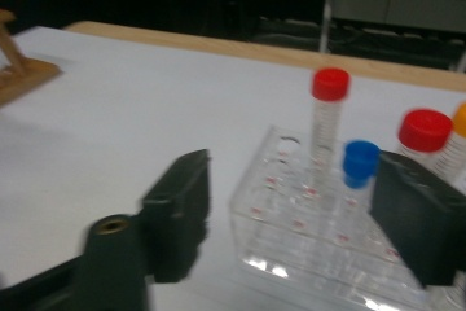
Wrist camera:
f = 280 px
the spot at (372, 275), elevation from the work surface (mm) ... 27
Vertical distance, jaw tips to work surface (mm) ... 120
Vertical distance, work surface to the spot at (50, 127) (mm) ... 0
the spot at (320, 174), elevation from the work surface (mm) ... 69
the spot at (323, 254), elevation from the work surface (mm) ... 25
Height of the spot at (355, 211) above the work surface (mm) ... 67
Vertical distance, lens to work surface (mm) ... 204
